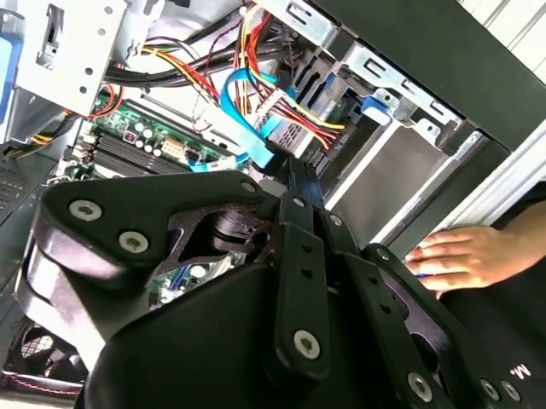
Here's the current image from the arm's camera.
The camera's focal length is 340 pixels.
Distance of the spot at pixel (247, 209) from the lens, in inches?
4.4 inches.
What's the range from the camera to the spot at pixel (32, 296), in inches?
3.0 inches.
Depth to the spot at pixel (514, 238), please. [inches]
17.8 inches.
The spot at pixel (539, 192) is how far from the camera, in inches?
18.6 inches.
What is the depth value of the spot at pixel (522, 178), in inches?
16.9 inches.
